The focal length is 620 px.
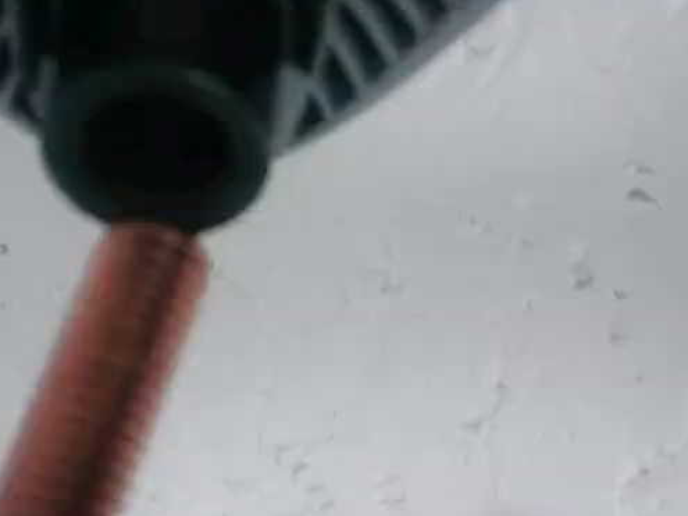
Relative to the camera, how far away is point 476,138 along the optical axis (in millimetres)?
256

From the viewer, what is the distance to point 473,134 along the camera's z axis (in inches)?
10.07

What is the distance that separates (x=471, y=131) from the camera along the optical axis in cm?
25.6

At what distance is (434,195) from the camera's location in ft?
0.832

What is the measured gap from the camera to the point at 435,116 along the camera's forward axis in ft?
0.842

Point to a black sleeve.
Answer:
(160, 130)
